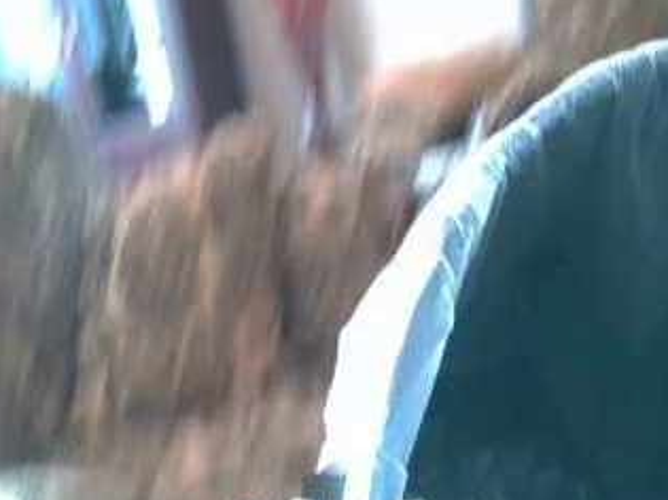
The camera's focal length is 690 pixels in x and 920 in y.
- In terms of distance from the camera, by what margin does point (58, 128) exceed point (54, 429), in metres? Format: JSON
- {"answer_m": 0.21}
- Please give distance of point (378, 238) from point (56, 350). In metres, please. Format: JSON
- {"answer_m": 0.61}
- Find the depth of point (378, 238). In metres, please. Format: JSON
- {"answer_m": 1.26}
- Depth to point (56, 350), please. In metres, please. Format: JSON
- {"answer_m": 1.25}
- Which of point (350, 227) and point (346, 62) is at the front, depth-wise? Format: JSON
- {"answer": "point (350, 227)"}
